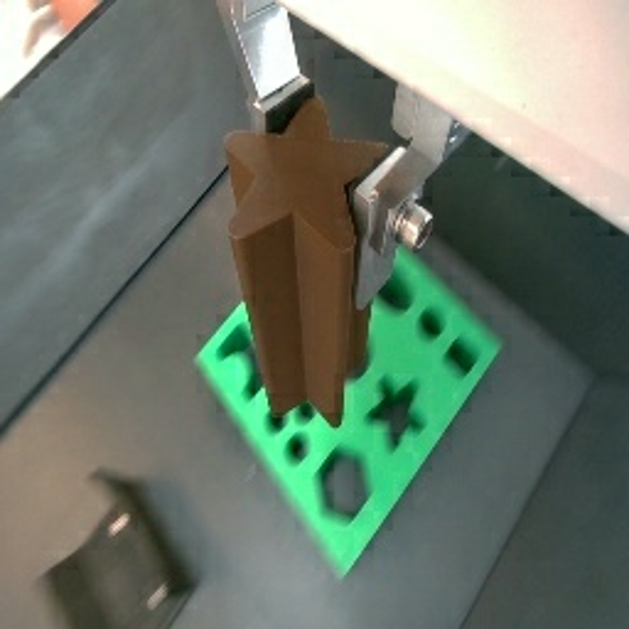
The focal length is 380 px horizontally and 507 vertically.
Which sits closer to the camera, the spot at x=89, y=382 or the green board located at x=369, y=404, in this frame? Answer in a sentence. Checking the spot at x=89, y=382 against the green board located at x=369, y=404, the one with less depth is the green board located at x=369, y=404.
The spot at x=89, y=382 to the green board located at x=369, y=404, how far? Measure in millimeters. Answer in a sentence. The vector from the spot at x=89, y=382 to the green board located at x=369, y=404 has a length of 358 millimeters.
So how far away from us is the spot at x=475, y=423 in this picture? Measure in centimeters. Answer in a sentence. Along the camera's viewing axis, the spot at x=475, y=423 is 41.8 centimeters out.
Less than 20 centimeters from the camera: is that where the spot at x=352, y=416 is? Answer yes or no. no
